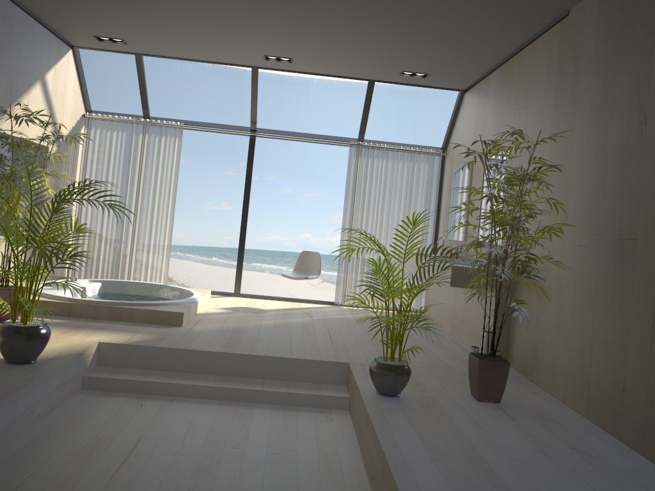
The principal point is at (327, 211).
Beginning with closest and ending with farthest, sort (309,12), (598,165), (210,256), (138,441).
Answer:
(138,441) → (598,165) → (309,12) → (210,256)

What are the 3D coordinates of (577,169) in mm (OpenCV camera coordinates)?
(1685, -286, 3819)

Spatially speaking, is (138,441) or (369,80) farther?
(369,80)

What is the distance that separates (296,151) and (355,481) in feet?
49.4

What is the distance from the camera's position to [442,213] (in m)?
7.19

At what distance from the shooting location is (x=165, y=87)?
54.3 ft

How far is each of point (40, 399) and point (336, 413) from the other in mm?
1831

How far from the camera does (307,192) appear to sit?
17.5 meters

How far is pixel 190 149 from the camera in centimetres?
1689

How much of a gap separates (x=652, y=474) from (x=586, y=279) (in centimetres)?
123

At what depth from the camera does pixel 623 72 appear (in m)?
3.37

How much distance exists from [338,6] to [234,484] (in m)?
3.51

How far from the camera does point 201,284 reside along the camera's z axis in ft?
55.8

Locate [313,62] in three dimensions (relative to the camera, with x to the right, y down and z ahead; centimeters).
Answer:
(-15, -162, 615)

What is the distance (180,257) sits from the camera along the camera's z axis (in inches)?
662

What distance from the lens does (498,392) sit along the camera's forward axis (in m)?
3.53

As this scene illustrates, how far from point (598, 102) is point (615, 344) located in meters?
1.52

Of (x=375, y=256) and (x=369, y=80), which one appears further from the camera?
(x=375, y=256)

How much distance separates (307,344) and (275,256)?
41.8ft

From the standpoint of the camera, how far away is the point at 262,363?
4178mm

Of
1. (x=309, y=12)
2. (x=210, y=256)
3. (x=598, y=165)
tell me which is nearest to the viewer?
(x=598, y=165)

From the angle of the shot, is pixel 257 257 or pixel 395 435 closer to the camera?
pixel 395 435

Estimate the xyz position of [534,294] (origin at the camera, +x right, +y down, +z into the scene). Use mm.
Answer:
(1567, 628, 4289)
